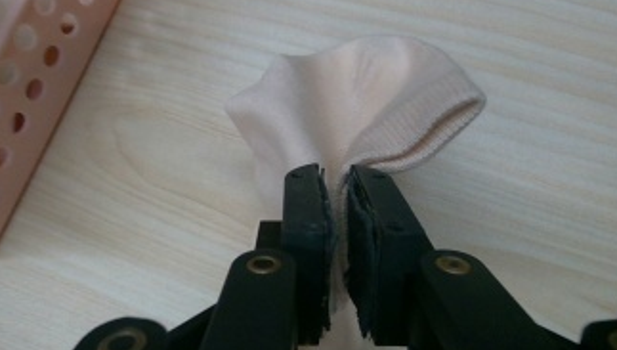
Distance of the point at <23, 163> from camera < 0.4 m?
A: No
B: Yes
B
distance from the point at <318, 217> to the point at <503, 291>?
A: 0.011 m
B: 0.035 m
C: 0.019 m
B
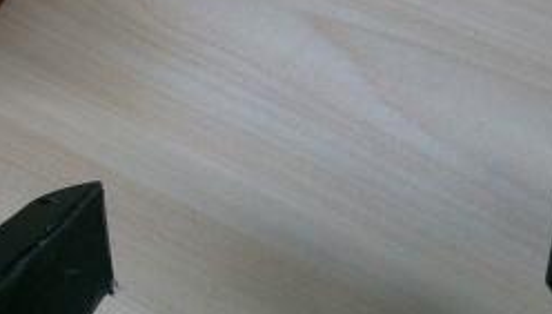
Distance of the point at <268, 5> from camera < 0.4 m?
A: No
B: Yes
B
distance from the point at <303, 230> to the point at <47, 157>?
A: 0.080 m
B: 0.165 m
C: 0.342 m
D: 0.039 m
A
